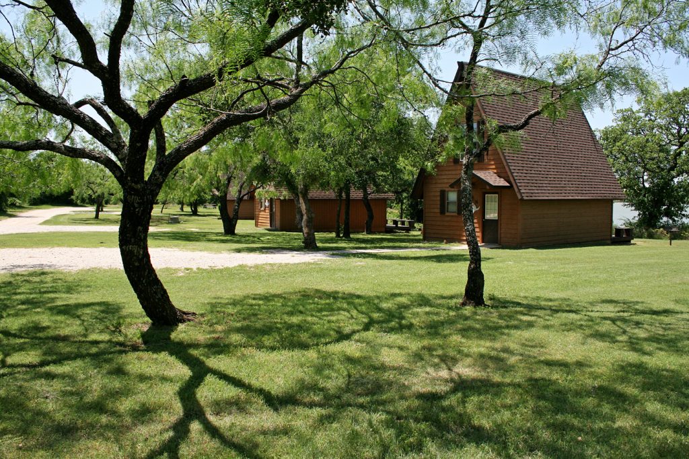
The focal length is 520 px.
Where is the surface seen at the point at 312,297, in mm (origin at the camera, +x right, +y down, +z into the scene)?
(-576, 1231, 9391)

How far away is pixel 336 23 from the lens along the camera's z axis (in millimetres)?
5766

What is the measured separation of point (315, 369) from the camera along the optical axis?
5.39 meters

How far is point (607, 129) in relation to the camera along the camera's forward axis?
35031 millimetres

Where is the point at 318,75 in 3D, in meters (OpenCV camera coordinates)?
(-0.36, -2.14, 7.23)

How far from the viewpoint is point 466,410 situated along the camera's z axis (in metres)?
4.34

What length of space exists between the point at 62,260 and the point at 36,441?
12.3m

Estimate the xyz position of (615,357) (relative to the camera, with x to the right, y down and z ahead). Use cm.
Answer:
(308, 145, 591)

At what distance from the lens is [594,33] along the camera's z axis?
25.5 feet

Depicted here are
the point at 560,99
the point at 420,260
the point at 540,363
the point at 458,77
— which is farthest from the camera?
the point at 420,260

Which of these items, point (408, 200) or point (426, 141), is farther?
point (408, 200)

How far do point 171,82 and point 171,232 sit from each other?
2307cm

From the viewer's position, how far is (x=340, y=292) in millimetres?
9961

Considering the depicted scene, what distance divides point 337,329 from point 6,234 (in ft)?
76.1

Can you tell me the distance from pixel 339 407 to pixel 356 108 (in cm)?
490

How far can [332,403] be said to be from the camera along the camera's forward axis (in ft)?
14.8

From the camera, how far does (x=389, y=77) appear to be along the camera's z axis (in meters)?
7.50

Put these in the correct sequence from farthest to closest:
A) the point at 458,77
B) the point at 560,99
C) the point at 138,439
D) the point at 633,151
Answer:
the point at 633,151, the point at 458,77, the point at 560,99, the point at 138,439

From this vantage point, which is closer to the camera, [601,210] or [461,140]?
[461,140]

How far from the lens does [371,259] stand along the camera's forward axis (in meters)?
16.0

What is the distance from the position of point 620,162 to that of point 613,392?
32.6 m

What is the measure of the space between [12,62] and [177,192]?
66.2 ft

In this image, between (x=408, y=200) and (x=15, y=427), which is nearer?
(x=15, y=427)
